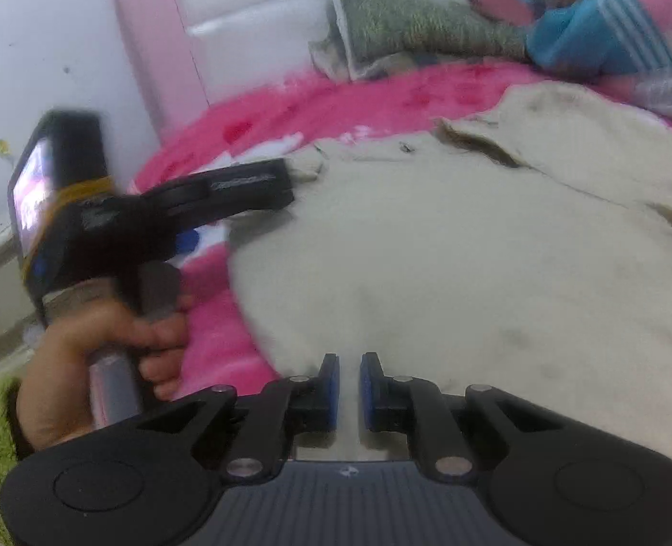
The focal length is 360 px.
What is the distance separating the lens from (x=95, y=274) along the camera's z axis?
15.0cm

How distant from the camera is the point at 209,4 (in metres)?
0.56

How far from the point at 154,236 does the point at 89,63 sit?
74.7cm

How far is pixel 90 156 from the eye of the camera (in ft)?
0.51

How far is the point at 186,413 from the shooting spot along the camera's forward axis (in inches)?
3.01

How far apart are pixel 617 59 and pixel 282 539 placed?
63.8 centimetres

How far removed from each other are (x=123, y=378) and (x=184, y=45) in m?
0.73

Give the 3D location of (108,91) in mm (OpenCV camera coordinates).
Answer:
(-515, -406, 609)

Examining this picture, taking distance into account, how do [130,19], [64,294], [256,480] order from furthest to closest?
1. [130,19]
2. [64,294]
3. [256,480]

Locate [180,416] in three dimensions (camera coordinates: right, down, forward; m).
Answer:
(-0.037, 0.034, 0.075)

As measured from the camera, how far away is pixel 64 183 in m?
0.14

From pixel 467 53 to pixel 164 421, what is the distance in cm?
72.4

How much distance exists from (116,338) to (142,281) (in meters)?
0.04

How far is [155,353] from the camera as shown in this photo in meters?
0.17

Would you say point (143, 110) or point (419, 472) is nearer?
point (419, 472)

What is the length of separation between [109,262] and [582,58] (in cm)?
66.8

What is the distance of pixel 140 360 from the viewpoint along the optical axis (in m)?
0.16

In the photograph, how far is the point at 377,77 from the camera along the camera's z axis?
0.58 meters

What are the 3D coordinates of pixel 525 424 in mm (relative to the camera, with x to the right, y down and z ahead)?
(43, 34, 68)

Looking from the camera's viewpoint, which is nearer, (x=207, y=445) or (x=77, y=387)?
(x=207, y=445)

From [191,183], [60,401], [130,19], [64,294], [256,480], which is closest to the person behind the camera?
[256,480]

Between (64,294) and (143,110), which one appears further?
(143,110)

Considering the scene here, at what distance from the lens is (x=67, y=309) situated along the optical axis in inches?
5.50
